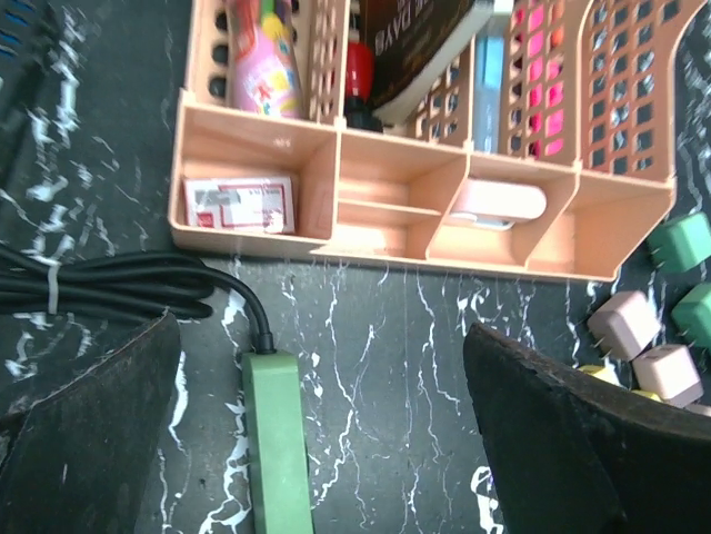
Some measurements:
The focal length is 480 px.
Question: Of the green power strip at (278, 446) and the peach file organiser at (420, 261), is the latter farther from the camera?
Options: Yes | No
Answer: Yes

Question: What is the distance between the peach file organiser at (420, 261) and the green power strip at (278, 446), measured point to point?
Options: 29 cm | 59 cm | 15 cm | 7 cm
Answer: 15 cm

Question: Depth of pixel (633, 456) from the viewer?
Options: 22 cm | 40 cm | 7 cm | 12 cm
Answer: 7 cm

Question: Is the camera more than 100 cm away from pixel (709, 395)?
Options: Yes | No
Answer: No

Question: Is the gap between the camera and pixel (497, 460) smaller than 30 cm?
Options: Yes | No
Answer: Yes

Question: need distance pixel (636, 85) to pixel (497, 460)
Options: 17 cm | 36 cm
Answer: 36 cm

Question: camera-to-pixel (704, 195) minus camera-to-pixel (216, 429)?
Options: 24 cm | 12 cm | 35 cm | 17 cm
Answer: 17 cm

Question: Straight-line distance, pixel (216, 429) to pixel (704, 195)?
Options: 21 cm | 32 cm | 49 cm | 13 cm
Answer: 49 cm

